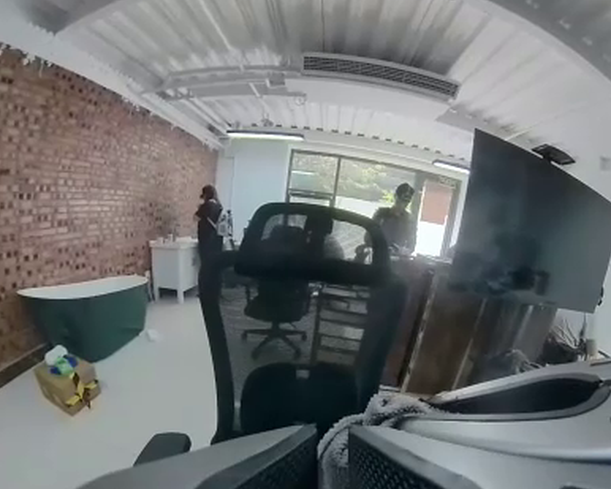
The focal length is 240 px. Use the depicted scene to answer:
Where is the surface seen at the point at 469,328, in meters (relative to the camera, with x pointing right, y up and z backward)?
(0.973, -0.466, -1.156)

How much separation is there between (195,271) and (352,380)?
317.6 centimetres

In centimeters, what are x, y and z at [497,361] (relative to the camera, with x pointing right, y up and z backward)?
(100.5, -57.3, -90.5)

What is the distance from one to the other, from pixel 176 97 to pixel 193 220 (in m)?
1.92

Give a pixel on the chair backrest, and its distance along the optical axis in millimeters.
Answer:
(301, 315), 538 millimeters

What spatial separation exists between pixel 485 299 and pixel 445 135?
306.9 centimetres

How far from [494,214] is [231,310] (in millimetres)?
1059

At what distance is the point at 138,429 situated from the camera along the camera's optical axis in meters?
0.97

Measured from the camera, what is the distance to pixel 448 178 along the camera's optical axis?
4146mm

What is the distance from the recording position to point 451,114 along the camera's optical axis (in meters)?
2.55

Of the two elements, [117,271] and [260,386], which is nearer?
[260,386]

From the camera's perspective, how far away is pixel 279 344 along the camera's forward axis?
539 millimetres

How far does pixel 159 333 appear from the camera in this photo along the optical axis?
2.12 m

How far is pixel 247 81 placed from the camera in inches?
91.68

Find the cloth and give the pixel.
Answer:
[339,481]

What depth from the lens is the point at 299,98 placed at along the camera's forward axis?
2627mm

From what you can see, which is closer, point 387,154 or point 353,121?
point 353,121

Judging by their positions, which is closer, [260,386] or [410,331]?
[260,386]

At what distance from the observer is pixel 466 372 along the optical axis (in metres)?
1.15
